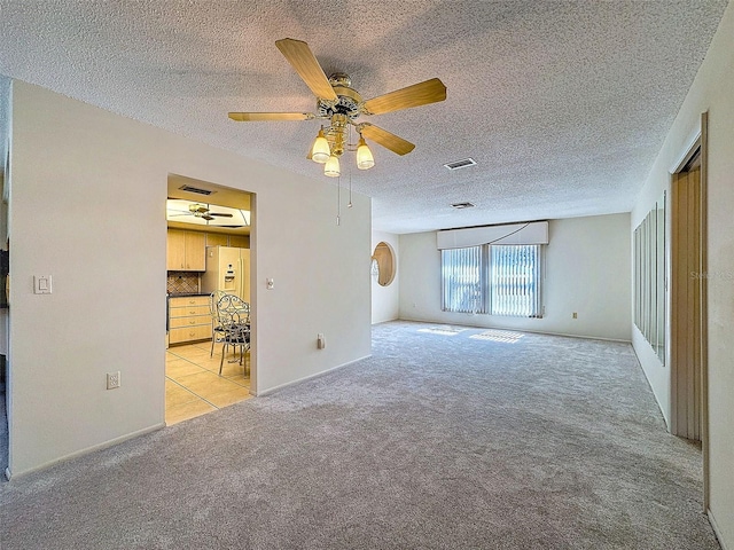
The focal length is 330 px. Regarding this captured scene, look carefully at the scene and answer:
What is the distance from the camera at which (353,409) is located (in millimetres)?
2988

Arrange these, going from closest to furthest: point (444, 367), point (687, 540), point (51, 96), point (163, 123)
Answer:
point (687, 540) → point (51, 96) → point (163, 123) → point (444, 367)

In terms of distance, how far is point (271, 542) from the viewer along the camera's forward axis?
150cm

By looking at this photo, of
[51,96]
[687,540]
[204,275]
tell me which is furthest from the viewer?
[204,275]

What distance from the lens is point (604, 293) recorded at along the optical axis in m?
6.16

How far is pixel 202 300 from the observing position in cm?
615

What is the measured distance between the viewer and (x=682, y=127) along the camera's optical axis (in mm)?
2186

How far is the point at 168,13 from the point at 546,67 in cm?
190

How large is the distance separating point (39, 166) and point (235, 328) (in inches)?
101

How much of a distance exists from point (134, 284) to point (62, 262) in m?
0.44

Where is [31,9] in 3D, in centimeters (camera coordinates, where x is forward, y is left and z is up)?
(143, 147, 116)

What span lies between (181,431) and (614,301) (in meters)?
7.03

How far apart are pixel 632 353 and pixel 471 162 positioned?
13.7 feet

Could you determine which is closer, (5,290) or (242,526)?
(242,526)

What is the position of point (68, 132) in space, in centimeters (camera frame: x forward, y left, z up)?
(219, 201, 96)

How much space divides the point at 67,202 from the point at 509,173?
3.98 meters

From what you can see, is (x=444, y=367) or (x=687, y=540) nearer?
(x=687, y=540)

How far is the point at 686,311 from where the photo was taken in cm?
247

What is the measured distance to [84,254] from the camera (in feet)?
7.38

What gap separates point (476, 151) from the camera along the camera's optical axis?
10.1 feet

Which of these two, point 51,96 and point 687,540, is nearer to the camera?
point 687,540

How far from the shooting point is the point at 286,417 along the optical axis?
9.27 feet

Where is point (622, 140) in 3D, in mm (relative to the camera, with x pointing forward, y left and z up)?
(2783, -2177, 1149)
